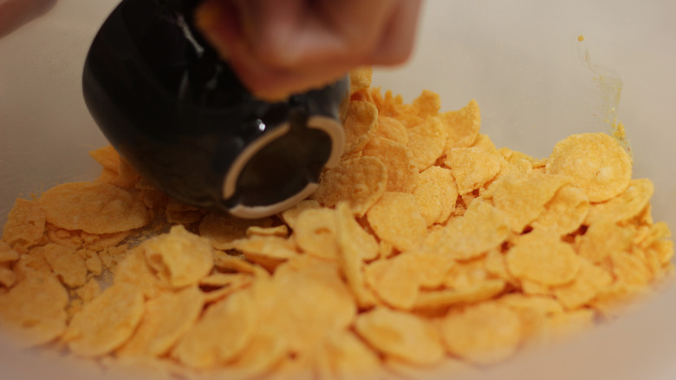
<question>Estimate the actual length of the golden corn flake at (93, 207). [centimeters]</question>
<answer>~3.2 centimeters</answer>
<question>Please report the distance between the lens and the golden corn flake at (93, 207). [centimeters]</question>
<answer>~22.1 centimeters</answer>
